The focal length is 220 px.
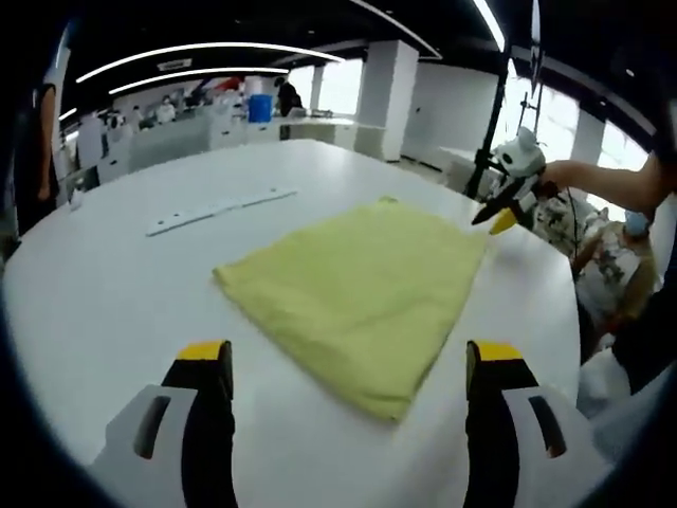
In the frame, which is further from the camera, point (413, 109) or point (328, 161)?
point (413, 109)

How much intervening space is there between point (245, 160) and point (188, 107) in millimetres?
5919

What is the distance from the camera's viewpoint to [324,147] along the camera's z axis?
85.2 centimetres

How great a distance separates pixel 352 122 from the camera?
10.750 feet

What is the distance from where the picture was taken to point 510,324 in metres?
0.208

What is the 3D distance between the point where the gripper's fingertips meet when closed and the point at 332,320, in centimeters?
6.8

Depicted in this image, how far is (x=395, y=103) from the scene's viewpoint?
11.756 feet

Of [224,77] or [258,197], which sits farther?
[224,77]

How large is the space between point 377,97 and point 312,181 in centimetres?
423.3

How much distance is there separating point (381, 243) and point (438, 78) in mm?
5273

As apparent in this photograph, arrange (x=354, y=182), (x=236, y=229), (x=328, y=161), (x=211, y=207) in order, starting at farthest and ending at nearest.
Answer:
(x=328, y=161) > (x=354, y=182) > (x=211, y=207) > (x=236, y=229)

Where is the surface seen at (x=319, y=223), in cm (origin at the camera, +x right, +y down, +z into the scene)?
(-4.1, -3.8, 32.9)

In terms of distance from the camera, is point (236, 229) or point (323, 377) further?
point (236, 229)

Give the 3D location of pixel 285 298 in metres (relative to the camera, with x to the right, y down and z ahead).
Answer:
(-0.059, 0.046, 0.201)

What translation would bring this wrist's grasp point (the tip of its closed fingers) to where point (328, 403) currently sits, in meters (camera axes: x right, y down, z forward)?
(-0.011, 0.059, 0.008)

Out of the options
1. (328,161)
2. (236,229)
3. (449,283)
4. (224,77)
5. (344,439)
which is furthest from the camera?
(224,77)

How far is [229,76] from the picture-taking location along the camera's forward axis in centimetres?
409.5

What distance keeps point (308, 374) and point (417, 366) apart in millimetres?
89

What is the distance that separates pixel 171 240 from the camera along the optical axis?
9.92 inches

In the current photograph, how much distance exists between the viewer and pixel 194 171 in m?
0.503

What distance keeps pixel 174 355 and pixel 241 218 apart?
0.238 metres

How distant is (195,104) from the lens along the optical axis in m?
3.838

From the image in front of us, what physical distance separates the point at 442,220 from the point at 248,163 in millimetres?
546

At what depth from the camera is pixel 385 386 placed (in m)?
0.145

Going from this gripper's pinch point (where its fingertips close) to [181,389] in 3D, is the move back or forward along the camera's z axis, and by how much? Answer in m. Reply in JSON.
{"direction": "back", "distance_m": 0.073}

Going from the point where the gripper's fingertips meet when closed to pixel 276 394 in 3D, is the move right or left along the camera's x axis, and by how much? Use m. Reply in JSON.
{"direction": "left", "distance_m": 0.049}

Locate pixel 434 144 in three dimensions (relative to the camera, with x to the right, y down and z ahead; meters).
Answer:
(1.894, -2.296, 4.280)
